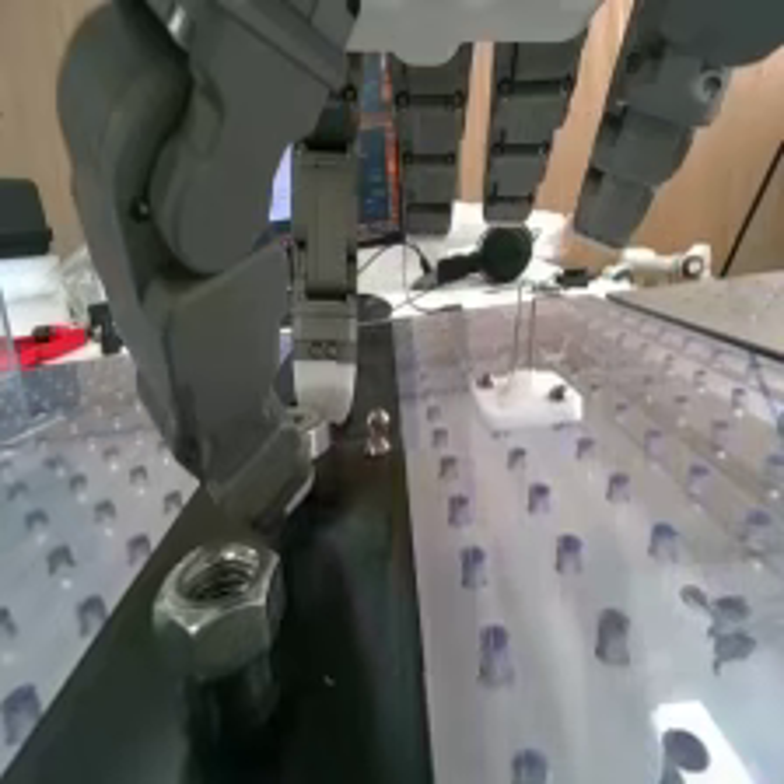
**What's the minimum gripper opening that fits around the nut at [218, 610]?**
2.0 cm wide.

